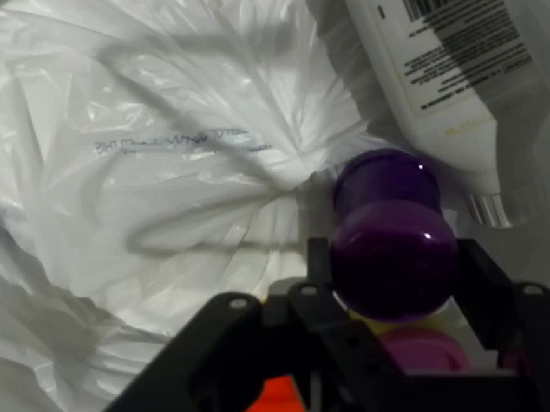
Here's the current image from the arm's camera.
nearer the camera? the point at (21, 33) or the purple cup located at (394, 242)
The purple cup located at (394, 242) is closer.
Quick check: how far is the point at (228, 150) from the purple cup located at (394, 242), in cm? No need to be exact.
8 centimeters
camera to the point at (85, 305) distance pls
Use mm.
About 232 millimeters.
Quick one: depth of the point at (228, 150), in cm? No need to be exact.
The depth is 19 centimeters.
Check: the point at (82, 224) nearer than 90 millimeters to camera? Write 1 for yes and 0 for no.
0
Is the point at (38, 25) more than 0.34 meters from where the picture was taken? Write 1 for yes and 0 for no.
0
